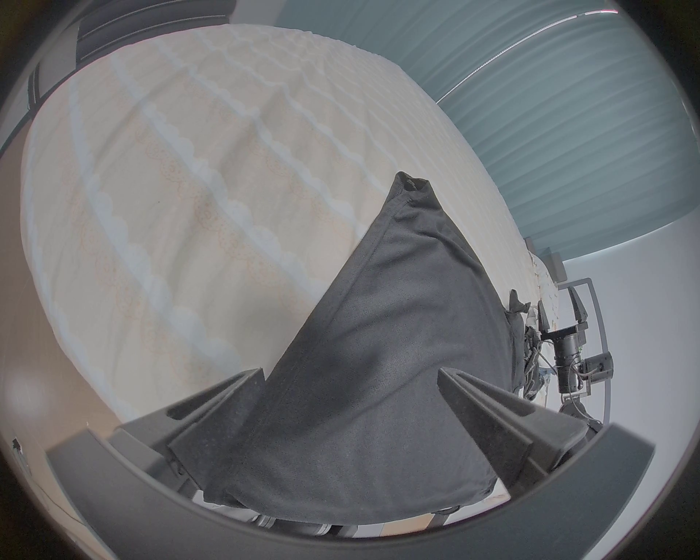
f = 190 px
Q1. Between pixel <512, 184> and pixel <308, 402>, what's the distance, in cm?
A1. about 177.2 cm

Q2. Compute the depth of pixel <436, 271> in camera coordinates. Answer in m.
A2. about 0.228 m

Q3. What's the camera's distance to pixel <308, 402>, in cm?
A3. about 11.4 cm

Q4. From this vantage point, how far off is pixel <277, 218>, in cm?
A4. about 13.8 cm

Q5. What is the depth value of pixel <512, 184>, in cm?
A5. about 105.6 cm

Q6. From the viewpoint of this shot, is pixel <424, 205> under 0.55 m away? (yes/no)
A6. yes

